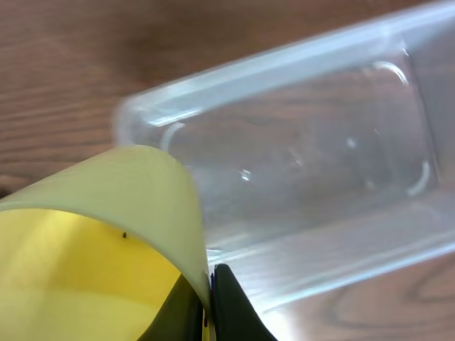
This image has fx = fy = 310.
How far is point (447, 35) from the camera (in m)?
0.330
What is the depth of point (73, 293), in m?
0.116
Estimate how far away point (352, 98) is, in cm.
32.9
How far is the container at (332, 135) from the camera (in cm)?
34.0
